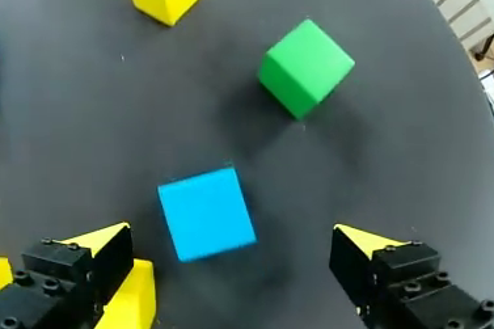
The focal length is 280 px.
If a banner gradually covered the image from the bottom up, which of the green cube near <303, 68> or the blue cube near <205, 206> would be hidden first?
The blue cube.
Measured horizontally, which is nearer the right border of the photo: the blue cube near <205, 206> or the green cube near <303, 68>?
The green cube.
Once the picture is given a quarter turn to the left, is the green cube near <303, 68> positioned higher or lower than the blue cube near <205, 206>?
Higher.
